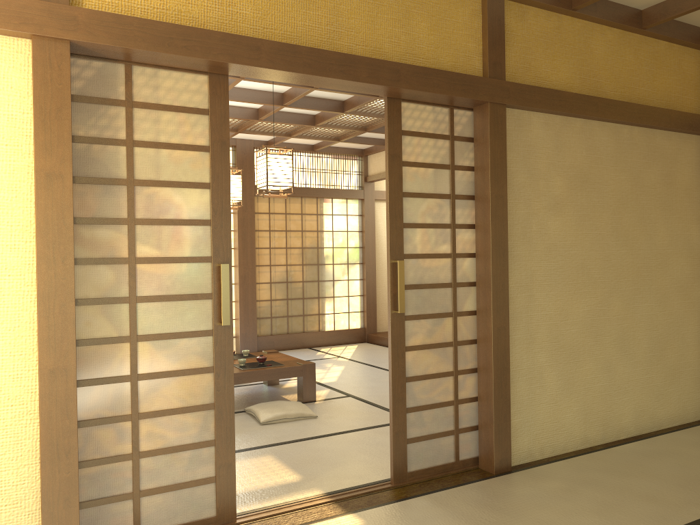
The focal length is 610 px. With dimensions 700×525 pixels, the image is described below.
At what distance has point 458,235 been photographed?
374 centimetres

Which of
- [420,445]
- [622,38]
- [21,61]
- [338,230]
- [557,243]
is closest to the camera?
[21,61]

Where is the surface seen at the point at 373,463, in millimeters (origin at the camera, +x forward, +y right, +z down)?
(3847, 150, 1273)

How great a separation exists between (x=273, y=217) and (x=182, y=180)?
5837mm

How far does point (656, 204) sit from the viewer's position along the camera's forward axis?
4491 mm

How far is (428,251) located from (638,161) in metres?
1.90

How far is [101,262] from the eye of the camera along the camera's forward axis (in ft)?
8.95

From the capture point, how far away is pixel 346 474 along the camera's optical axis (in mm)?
3650

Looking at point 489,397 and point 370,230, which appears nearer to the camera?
point 489,397

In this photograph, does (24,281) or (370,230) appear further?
(370,230)

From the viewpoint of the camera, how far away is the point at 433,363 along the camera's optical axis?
3.64 meters

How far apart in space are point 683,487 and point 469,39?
9.28 ft

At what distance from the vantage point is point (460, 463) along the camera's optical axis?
12.2 ft

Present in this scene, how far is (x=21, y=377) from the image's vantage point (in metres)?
2.46

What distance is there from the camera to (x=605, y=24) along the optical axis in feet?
13.7

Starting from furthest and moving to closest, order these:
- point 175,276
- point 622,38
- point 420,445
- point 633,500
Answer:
point 622,38 > point 420,445 > point 633,500 > point 175,276

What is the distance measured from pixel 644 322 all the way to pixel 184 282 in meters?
3.32

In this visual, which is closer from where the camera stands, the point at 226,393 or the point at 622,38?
the point at 226,393

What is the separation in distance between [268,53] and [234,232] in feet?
18.8

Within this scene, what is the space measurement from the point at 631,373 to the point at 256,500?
2787 mm

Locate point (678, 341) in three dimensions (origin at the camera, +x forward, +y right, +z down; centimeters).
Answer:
(462, 250, 60)

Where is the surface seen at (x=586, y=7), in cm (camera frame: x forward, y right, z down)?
(402, 157, -169)

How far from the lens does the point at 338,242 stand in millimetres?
9259
